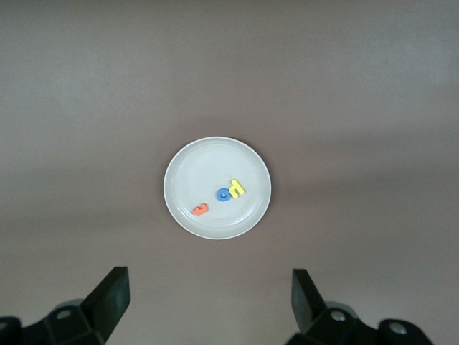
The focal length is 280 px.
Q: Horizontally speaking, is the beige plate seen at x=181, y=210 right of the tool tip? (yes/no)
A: No
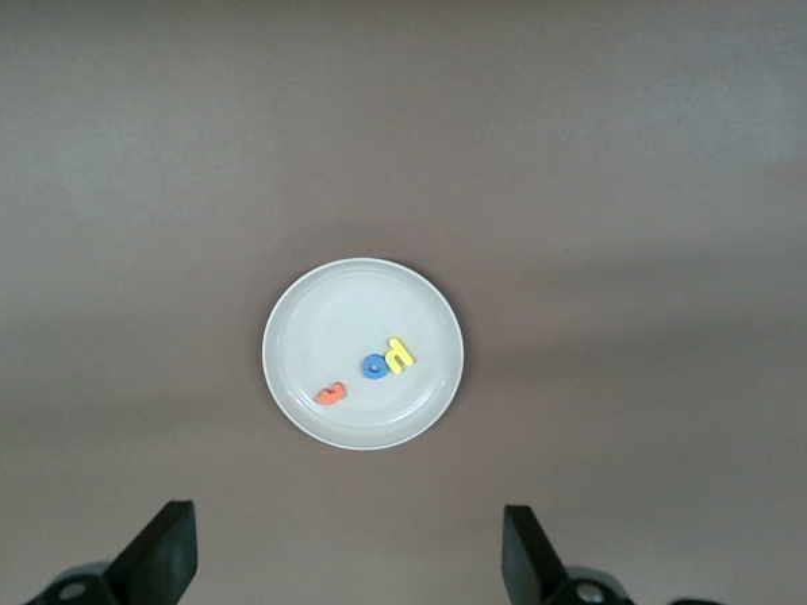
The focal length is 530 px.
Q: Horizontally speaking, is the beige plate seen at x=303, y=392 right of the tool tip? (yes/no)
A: No
